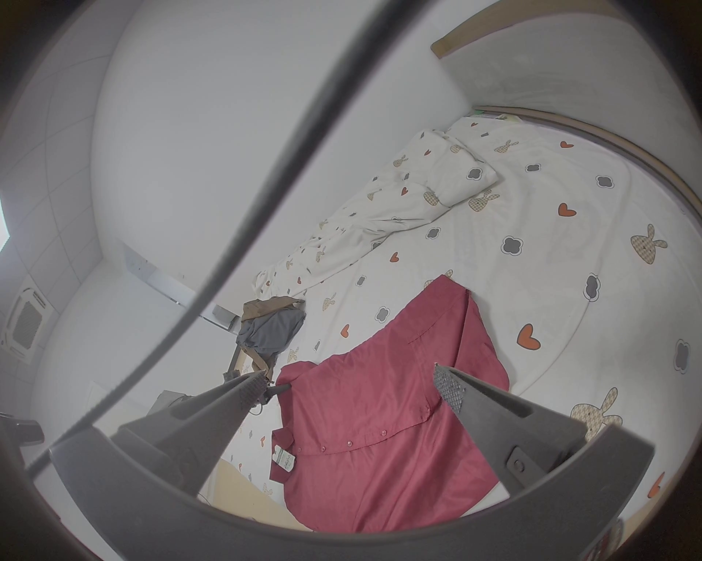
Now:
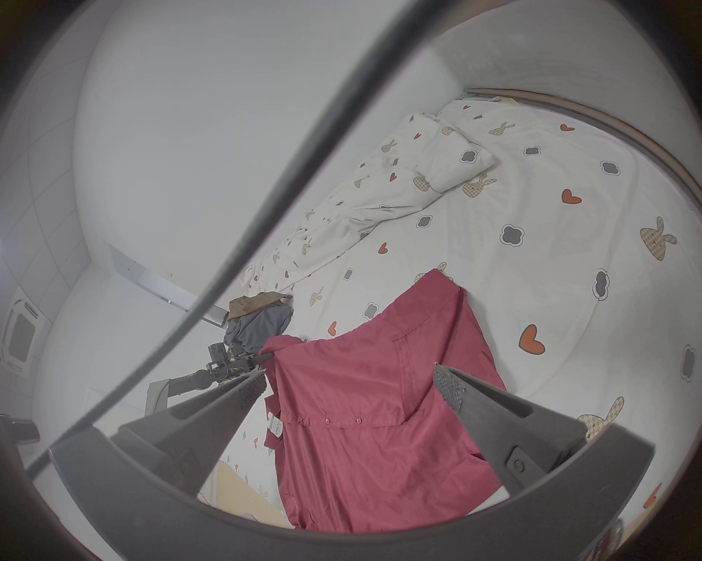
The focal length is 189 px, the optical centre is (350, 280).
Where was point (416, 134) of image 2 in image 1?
[426, 150]
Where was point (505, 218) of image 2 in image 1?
[506, 230]
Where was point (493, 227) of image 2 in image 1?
[495, 238]
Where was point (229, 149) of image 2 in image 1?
[248, 159]
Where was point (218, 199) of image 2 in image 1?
[235, 206]
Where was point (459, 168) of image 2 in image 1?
[466, 184]
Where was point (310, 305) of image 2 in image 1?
[323, 309]
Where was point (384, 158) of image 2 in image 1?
[395, 172]
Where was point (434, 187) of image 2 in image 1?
[442, 201]
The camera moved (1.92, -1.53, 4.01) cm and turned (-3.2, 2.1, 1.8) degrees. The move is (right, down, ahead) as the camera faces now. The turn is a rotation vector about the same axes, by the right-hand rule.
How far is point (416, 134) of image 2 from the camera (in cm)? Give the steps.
Same point in image 1: (426, 150)
Lens distortion: too large to triangulate
Depth by eye ~ 62.0 cm
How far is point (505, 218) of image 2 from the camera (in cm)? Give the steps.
Same point in image 1: (506, 230)
Lens distortion: too large to triangulate
Depth by eye ~ 29.5 cm
